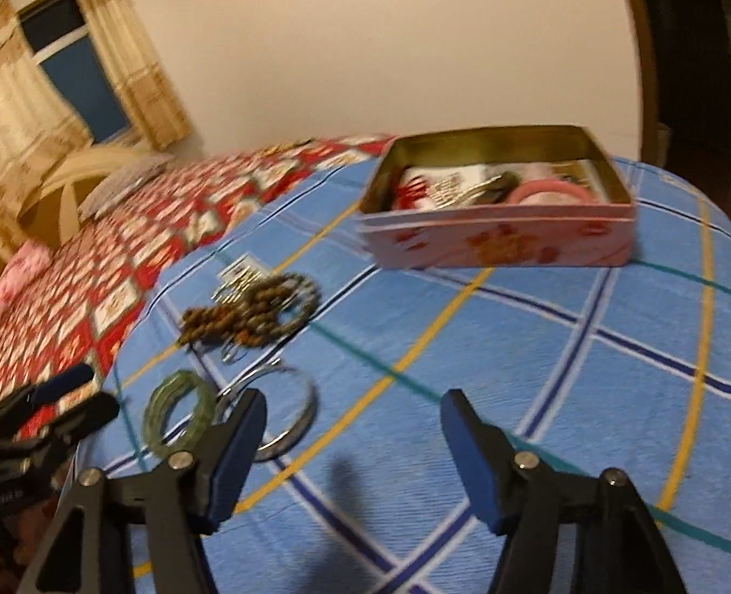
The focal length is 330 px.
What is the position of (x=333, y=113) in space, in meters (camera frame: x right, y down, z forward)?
(-0.157, -0.964, 1.548)

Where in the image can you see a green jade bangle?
(176, 419)

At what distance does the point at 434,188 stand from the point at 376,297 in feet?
0.446

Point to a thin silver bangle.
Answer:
[282,411]

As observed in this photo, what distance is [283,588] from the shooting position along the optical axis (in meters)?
0.096

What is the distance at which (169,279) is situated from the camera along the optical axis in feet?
0.993

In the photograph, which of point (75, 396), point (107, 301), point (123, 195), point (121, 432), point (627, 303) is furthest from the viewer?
point (123, 195)

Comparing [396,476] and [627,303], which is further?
[627,303]

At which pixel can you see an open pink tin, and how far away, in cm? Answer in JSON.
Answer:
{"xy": [499, 243], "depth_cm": 20.0}

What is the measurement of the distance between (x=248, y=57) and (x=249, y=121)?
49.4cm

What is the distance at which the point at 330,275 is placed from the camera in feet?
0.854

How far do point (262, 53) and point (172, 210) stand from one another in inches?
55.22

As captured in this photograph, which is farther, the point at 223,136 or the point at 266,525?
the point at 223,136

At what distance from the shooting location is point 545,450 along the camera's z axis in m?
0.118

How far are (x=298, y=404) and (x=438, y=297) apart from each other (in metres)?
0.108

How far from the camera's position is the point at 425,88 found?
1.195 m

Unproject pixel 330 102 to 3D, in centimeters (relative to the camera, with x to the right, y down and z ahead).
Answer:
(-17.0, -101.2, 150.3)

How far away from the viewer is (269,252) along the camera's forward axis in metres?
0.307

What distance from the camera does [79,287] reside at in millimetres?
538

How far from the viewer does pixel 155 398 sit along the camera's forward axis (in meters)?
0.198
